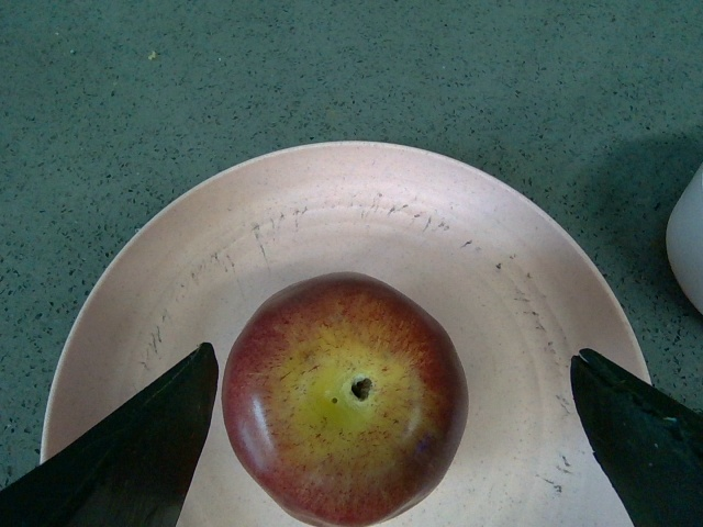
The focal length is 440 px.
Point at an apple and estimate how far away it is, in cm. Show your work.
Pixel: (345, 395)
Edge pixels: (256, 311), (433, 488)
Apparent size = sqrt((433 - 256)^2 + (488 - 311)^2) = 250 px
Real size ≈ 7.1 cm
Distance from the camera = focal length * real size / apparent size = 440 * 7.1 / 250 = 12.5 cm
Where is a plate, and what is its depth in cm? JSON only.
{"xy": [406, 216], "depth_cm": 22.0}
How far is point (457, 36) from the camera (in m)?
0.297
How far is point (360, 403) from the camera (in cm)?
11.4
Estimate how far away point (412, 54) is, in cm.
28.9
